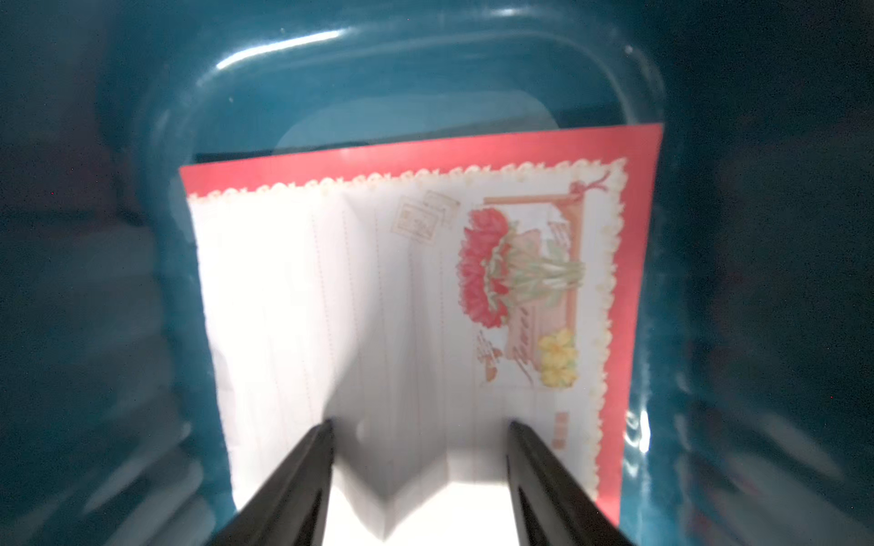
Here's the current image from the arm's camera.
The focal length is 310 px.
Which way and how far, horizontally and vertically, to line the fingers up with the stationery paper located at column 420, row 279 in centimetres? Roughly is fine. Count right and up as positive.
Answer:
+0, +5
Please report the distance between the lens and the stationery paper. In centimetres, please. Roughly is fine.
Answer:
8
